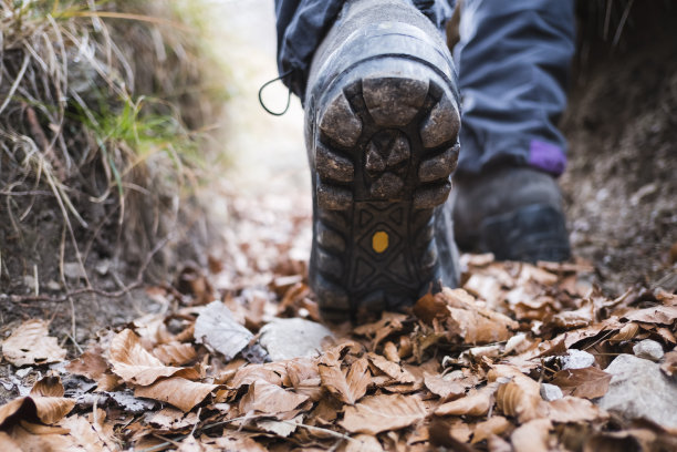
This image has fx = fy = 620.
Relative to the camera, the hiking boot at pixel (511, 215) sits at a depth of 553 mm.
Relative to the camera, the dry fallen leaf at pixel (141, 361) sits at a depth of 366 mm.
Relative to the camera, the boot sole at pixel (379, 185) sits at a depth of 363 mm.
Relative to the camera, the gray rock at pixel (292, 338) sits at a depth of 405 mm.
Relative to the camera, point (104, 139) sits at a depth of 485 mm.
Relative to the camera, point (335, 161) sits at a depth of 348 mm.
